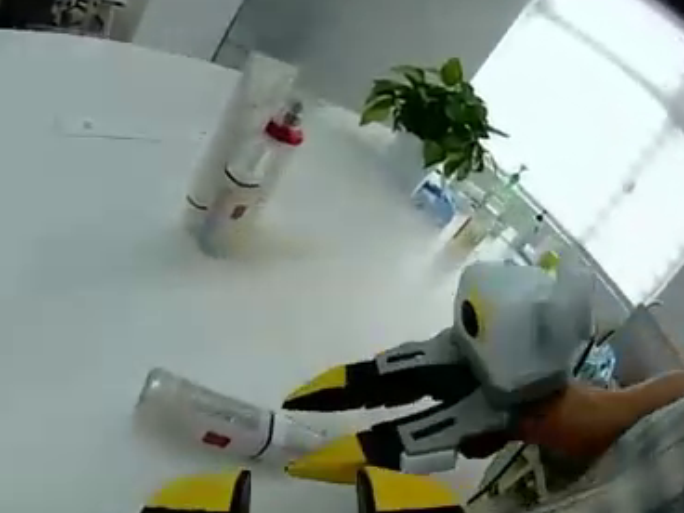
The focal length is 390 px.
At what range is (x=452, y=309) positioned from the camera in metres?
0.591

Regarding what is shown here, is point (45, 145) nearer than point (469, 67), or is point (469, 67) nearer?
point (45, 145)

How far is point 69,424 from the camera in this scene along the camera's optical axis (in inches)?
6.59

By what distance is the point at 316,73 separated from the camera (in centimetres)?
282.3

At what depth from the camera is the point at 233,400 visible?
0.718 ft

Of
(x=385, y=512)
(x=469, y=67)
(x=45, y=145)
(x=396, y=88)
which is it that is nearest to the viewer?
(x=385, y=512)

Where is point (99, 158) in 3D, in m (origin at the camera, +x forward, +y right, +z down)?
(0.374, -0.269, -0.117)

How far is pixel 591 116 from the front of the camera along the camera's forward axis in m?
1.940

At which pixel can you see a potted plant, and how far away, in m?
[441, 118], 0.978 m

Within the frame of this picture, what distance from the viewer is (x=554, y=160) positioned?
210.7cm

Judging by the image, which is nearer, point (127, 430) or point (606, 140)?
point (127, 430)

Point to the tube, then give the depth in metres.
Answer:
[246,136], 0.322 metres

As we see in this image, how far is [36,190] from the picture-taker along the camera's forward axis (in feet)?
0.922

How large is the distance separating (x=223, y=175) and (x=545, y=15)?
8.770 ft

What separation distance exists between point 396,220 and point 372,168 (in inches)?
10.42

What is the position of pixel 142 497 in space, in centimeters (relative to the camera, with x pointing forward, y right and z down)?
(16.3, -10.6, 13.0)

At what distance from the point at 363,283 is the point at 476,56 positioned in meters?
2.378

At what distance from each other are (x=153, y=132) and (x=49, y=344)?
386 mm

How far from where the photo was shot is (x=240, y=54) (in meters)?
3.126
